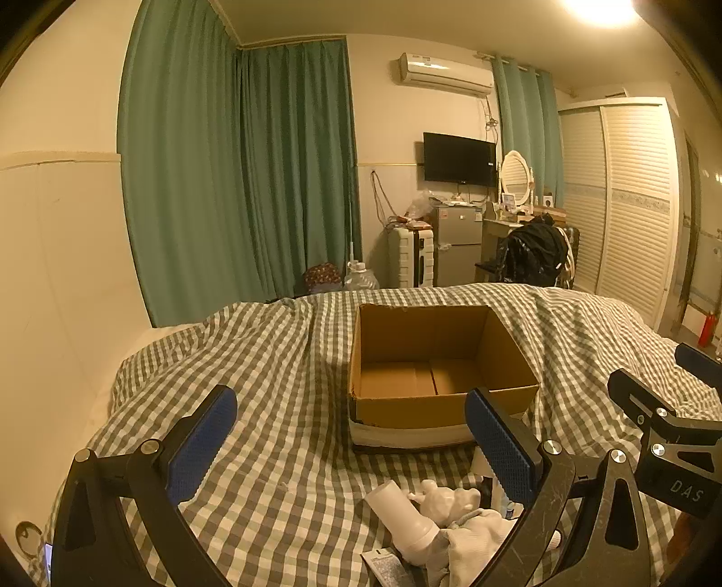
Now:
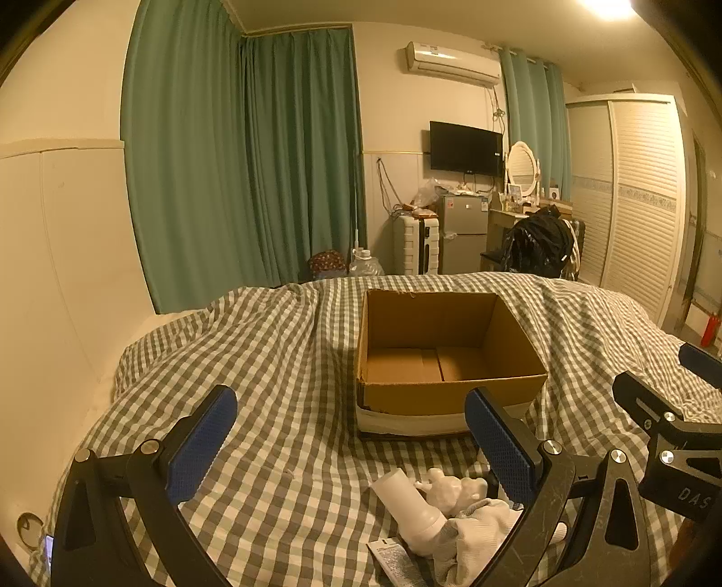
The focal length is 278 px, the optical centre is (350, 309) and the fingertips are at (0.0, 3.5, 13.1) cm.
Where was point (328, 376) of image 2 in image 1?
[322, 391]
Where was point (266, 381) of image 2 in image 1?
[260, 396]
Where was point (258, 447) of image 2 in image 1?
[253, 460]
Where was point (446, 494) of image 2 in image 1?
[439, 505]
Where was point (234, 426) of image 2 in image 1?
[229, 438]
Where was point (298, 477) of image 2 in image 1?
[293, 490]
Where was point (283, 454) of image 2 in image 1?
[277, 467]
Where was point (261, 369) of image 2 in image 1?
[255, 384]
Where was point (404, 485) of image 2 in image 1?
[397, 496]
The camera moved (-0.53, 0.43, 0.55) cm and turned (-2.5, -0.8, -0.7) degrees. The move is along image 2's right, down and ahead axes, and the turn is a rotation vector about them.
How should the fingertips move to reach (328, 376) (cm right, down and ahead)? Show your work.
Match in image 1: (322, 391)
Lens distortion: small
With the camera's turn undone = (322, 391) rotated by (2.5, 0.8, 0.7) degrees = (325, 378)
Shift in x = 325 - 328 = -3 px, too small to triangulate
Estimated depth ~ 36.6 cm
Right of the camera ~ -3.0 cm
Down from the camera ~ 9.0 cm
Offset = (right, down, depth) - fingertips = (-3.0, 9.0, 36.6) - (0.0, 3.5, 13.1) = (-3.0, 5.5, 23.5) cm
Between the fingers? no
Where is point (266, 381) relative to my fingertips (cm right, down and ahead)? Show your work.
Match in image 1: (260, 396)
Lens distortion: small
With the camera's turn undone = (260, 396) rotated by (2.5, 0.8, 0.7) degrees = (264, 381)
Shift in x = 264 - 266 = -2 px, too small to triangulate
Estimated depth ~ 31.7 cm
Right of the camera ~ -10.1 cm
Down from the camera ~ 8.7 cm
Offset = (right, down, depth) - fingertips = (-10.1, 8.7, 31.7) - (0.0, 3.5, 13.1) = (-10.1, 5.2, 18.6) cm
Between the fingers? no
